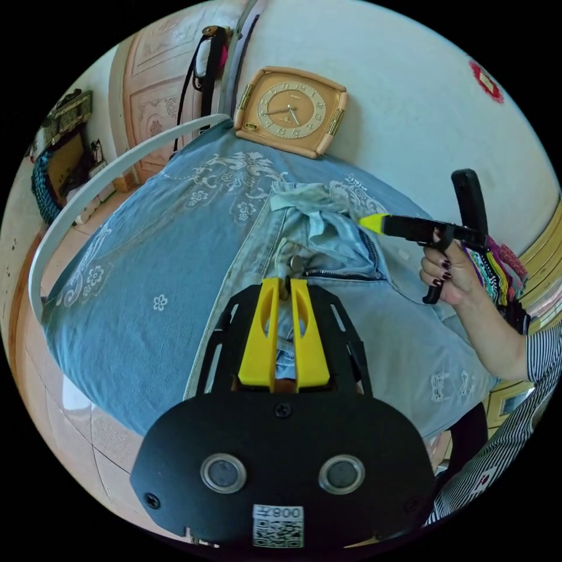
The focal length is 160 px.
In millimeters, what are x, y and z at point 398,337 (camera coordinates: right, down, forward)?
(211, 94, 247)

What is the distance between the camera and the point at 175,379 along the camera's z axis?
15.0 cm

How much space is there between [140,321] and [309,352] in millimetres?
220

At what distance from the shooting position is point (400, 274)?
331 mm

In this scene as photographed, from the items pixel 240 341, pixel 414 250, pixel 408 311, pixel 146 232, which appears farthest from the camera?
pixel 414 250

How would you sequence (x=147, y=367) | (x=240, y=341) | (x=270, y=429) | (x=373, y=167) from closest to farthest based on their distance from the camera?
(x=270, y=429)
(x=240, y=341)
(x=147, y=367)
(x=373, y=167)

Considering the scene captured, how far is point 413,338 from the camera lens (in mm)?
254

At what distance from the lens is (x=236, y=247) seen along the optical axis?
0.252 meters

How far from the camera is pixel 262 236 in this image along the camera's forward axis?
0.895 ft

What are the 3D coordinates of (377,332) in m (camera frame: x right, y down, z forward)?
(0.163, 0.080, 0.250)

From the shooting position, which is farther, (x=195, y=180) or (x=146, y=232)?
(x=195, y=180)

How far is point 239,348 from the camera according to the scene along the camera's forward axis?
2.86 inches

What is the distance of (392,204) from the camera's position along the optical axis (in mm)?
512

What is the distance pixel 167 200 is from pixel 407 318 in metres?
0.539

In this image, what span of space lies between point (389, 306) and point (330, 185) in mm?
373

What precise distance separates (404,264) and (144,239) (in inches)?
22.19

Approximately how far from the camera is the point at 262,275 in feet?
0.759

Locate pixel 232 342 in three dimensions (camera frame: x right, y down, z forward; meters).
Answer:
(-0.025, 0.028, 0.075)

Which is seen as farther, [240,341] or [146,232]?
[146,232]

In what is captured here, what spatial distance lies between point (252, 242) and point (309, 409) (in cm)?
25.0

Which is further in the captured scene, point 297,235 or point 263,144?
point 263,144

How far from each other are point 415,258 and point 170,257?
59.4cm

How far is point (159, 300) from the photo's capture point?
0.184 metres
